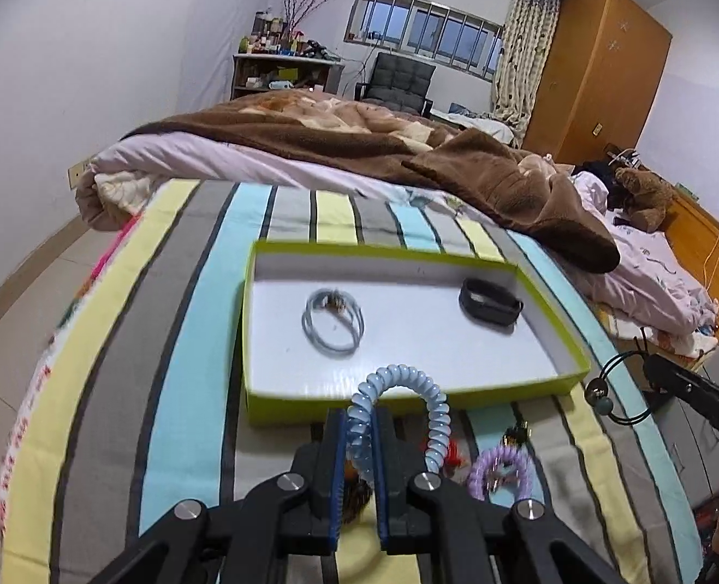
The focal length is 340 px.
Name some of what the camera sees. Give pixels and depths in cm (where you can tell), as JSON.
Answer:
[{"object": "grey cord bracelet", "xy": [332, 320]}, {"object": "black band", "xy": [491, 303]}, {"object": "striped bedspread", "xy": [188, 391], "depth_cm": 18.2}, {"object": "purple spiral bracelet", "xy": [501, 472]}, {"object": "light blue spiral bracelet", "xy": [406, 391]}, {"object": "brown blanket", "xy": [417, 156], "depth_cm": 75.9}]

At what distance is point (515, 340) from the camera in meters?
0.291

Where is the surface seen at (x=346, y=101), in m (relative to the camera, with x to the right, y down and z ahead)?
(-0.058, -0.891, 1.382)

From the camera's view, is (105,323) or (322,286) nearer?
(105,323)

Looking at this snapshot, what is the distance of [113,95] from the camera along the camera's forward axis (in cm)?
95.0

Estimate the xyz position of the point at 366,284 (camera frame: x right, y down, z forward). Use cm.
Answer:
(0.6, -0.7, 30.0)

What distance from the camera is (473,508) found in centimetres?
6.1

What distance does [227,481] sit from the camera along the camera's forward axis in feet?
0.481

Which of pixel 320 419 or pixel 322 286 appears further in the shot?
pixel 322 286

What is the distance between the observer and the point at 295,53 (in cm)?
202.6

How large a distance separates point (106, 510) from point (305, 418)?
13.0 cm

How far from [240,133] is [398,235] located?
46.6 cm

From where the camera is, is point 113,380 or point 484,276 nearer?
point 113,380

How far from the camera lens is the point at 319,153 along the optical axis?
0.718m

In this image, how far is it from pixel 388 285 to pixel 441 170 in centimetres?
49.2

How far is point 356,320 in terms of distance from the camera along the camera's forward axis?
26.2 centimetres

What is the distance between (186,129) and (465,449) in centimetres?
72.9

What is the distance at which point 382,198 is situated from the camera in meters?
0.589
